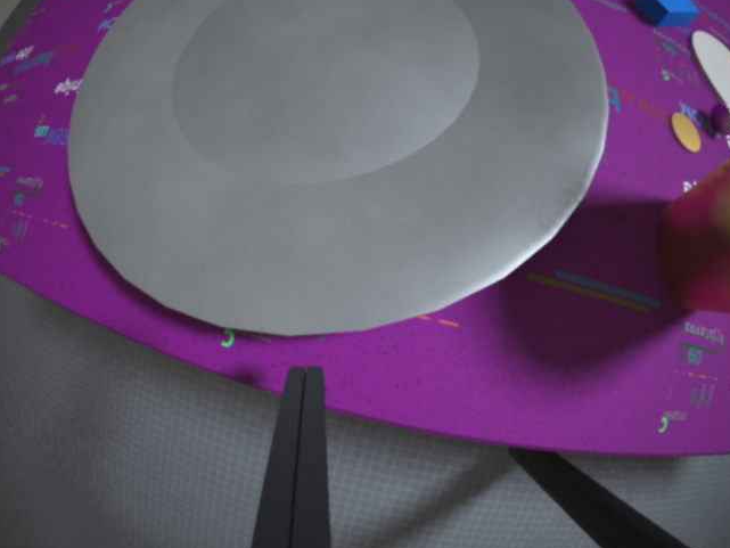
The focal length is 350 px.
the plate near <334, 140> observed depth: 124 millimeters.
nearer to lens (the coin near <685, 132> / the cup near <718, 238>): The cup.
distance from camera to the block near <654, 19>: 131 millimeters.
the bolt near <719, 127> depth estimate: 117 millimeters.
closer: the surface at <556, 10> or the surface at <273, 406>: The surface at <556, 10>.
